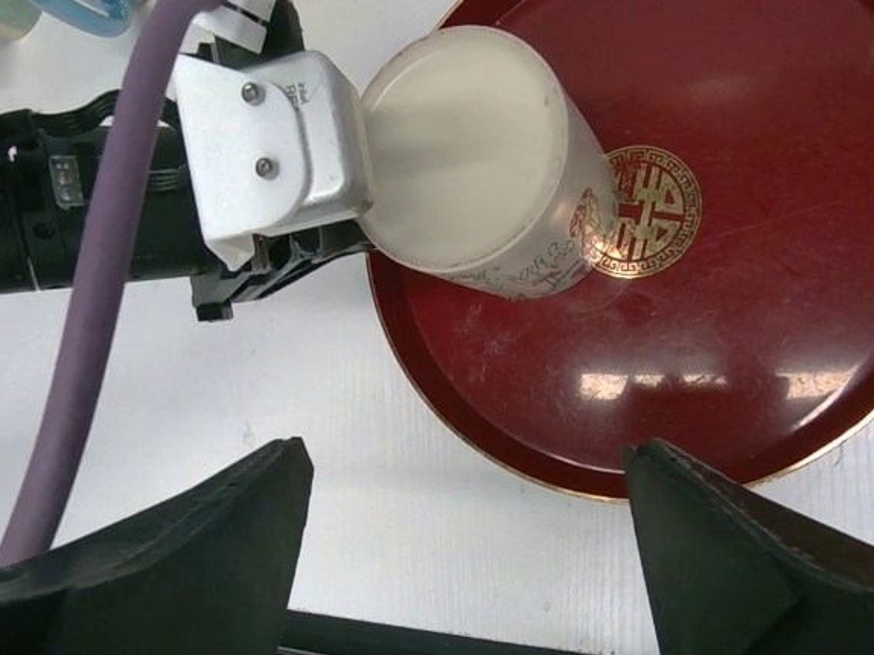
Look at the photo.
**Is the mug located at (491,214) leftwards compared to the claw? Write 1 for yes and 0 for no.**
0

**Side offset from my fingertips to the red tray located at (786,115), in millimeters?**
Roughly 161 millimeters right for the red tray located at (786,115).

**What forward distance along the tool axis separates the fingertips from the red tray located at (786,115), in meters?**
Approx. 0.216 meters.

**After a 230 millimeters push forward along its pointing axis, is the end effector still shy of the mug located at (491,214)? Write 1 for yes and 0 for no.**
0

